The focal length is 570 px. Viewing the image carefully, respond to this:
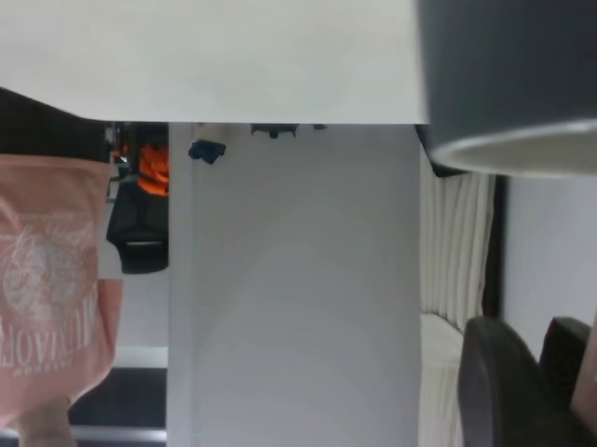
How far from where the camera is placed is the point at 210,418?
1.27 metres

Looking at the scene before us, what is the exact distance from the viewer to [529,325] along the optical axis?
934 mm

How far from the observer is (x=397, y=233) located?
1.25m

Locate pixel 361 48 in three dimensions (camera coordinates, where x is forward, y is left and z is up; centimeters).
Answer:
(30.2, -3.0, 9.6)

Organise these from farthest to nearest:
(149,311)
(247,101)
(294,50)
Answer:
(149,311) → (247,101) → (294,50)

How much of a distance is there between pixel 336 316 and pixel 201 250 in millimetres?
333

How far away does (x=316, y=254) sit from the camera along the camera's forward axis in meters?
1.26

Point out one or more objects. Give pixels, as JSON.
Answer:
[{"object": "pink shirt", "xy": [47, 298]}]

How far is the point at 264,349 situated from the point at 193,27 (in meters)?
1.05

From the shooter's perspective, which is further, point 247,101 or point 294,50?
point 247,101

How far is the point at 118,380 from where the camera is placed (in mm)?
3076

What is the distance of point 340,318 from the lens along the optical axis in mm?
1259

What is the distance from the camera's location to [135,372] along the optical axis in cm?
307.5

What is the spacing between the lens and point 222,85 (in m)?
0.40

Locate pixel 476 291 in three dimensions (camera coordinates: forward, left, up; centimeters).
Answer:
(105.4, -31.4, -11.2)

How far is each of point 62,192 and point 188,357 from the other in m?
0.46

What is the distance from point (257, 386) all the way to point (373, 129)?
0.62 meters
